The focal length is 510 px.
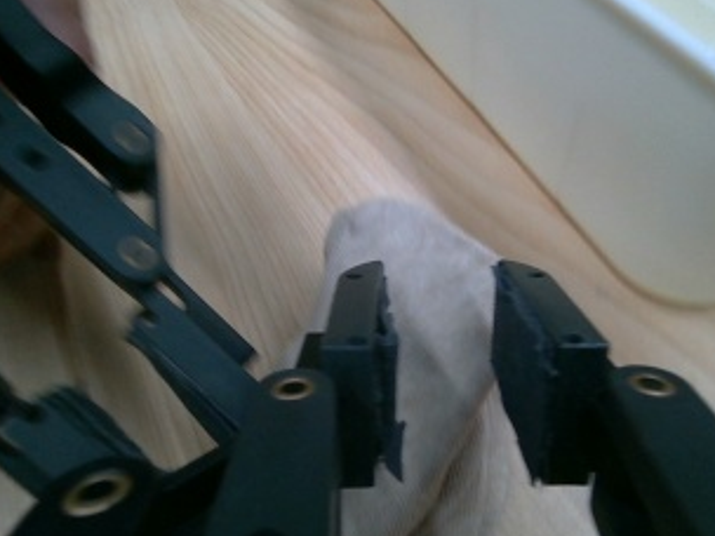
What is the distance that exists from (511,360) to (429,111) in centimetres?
15.0

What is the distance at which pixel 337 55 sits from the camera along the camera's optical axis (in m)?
0.236

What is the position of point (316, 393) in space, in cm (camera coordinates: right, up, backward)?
(-0.5, -1.6, -6.5)

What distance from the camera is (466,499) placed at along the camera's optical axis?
109mm

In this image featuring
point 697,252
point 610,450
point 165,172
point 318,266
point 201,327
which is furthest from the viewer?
point 165,172

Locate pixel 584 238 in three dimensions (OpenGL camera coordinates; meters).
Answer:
(0.077, 0.010, -0.167)

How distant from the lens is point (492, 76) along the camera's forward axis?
17.6 centimetres

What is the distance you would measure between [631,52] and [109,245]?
11.8 centimetres

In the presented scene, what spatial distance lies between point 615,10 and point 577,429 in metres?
0.095

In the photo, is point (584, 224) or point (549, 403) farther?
point (584, 224)

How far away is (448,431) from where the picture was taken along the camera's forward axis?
0.305 feet

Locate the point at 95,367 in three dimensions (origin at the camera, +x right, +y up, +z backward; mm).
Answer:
(-78, -30, -158)

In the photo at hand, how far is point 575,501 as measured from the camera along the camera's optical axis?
0.405ft

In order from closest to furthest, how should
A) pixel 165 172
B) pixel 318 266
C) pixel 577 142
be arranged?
pixel 577 142
pixel 318 266
pixel 165 172

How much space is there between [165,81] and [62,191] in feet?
0.525

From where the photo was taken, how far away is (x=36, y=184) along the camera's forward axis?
0.093 m

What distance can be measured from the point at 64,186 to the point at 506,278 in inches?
3.20

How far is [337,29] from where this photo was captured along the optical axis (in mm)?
247

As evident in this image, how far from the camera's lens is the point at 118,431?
98 millimetres

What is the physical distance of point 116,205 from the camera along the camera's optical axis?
10.1cm

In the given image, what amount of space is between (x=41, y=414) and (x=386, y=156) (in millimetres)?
142

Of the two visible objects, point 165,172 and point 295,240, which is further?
point 165,172
